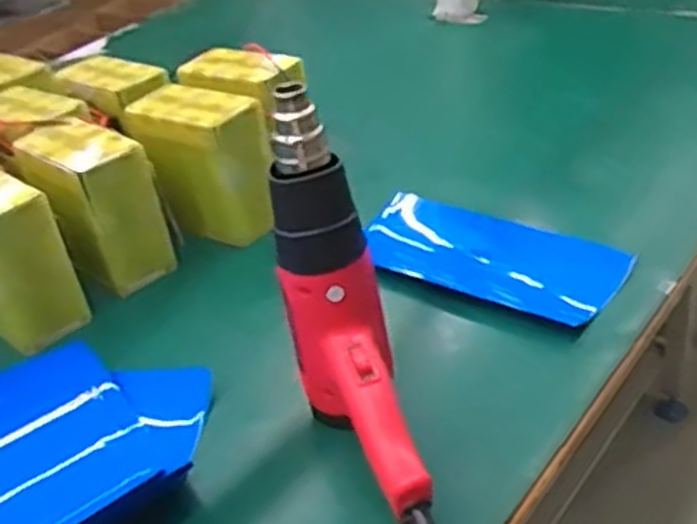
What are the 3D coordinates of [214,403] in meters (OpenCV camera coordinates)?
(-0.113, 0.120, 0.730)

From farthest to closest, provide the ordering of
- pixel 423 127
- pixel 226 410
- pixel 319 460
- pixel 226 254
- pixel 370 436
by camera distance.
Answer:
pixel 423 127
pixel 226 254
pixel 226 410
pixel 319 460
pixel 370 436

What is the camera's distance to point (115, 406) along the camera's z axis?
27.07 inches

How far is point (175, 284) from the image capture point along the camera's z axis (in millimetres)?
908

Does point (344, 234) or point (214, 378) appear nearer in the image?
point (344, 234)

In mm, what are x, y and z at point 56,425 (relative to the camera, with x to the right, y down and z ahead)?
(-223, 125, 669)

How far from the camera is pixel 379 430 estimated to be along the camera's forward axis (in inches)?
22.81

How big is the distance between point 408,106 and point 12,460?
1.070m

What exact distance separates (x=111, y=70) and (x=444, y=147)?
689mm

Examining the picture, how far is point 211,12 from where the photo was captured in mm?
1730

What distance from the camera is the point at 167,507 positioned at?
2.038 feet

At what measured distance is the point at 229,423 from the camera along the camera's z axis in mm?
713

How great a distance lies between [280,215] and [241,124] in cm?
32.9

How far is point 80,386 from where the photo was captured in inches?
27.31

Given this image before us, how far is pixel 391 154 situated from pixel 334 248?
988mm

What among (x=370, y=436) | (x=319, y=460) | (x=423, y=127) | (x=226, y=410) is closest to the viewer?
(x=370, y=436)

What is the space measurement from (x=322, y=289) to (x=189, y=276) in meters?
0.324

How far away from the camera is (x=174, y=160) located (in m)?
0.942

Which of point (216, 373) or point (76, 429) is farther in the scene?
point (216, 373)

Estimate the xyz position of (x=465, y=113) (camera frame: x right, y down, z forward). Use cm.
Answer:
(21.0, -26.4, 154.1)

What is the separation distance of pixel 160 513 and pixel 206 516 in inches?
1.30

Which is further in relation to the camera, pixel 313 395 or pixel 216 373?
pixel 216 373

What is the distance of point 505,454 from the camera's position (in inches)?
32.23
